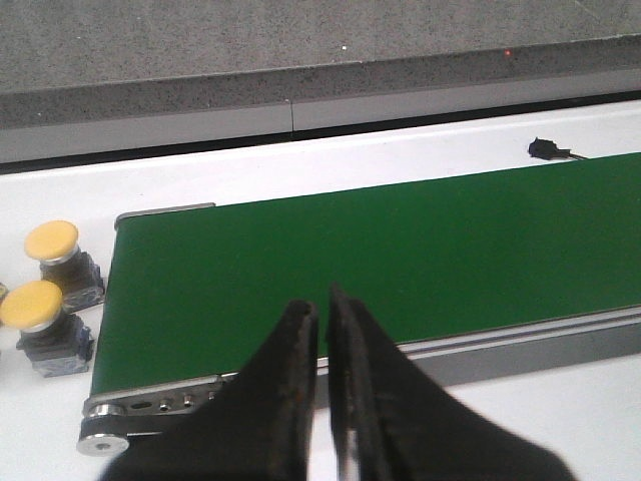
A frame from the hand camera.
Along the camera's viewing axis, pixel (357, 401) is 7.8 centimetres out.
In this photo, of pixel (423, 267) and pixel (318, 36), the one closer to the camera is pixel (423, 267).
From the lens, pixel (27, 185) is about 52.8 centimetres away.
Comparing pixel (204, 252) with pixel (467, 81), the object at greater depth is pixel (467, 81).
The distance from the camera to pixel (625, 83) comes out to 61.7 centimetres.
The 3D distance between pixel (27, 185) and pixel (204, 252) comes to 28.1 centimetres.
